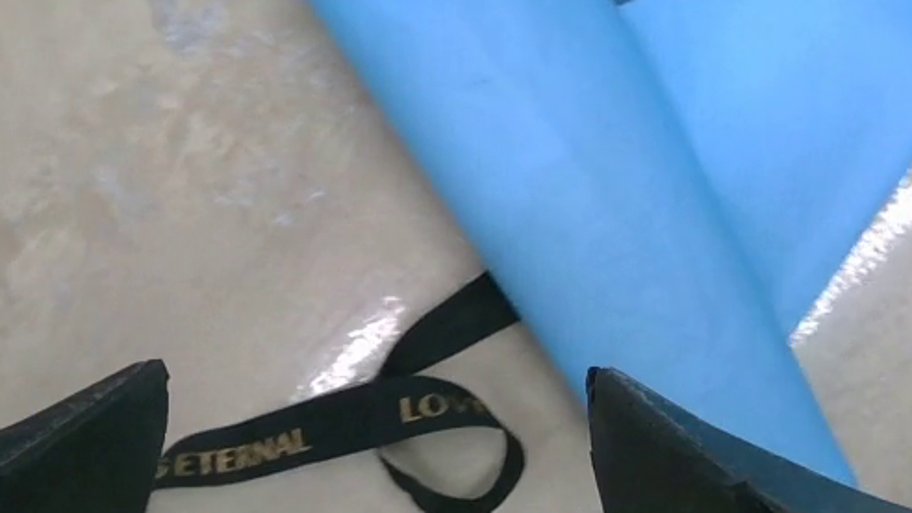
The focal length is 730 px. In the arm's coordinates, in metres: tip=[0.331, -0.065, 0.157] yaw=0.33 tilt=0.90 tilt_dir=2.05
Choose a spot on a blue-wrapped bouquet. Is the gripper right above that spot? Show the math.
Blue-wrapped bouquet: pixel (551, 182)
Going straight down, the gripper lands at: (456, 340)
Gap right in the image ≈ 0.037 m
Gap up in the image ≈ 0.056 m
Image right, in the arm's axes = (cos(yaw), sin(yaw)) = (cos(0.33), sin(0.33)) = (0.946, 0.324)
Image up, in the arm's axes = (-sin(yaw), cos(yaw)) = (-0.324, 0.946)
Move = gap right * image right + gap up * image up = 0.037 * (0.946, 0.324) + 0.056 * (-0.324, 0.946) = (0.017, 0.065) m
Goal = tip + move = (0.331, -0.065) + (0.017, 0.065) = (0.348, 0.000) m
Length of the move = sqrt(0.017^2 + 0.065^2) = 0.067 m
Lined up (within 0.02 m)? 0.067 >= 0.02, so no
